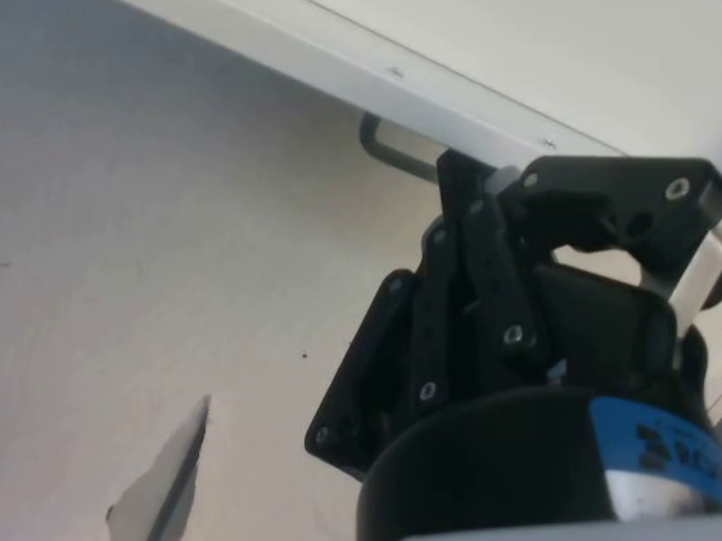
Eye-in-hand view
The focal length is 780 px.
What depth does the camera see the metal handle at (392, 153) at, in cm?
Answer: About 50 centimetres.
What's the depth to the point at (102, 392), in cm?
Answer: About 50 centimetres.
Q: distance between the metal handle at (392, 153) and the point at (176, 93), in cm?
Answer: About 14 centimetres.
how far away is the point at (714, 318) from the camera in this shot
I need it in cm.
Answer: About 63 centimetres.
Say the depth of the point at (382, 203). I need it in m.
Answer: About 0.51 metres.
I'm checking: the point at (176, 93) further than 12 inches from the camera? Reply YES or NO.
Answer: YES.
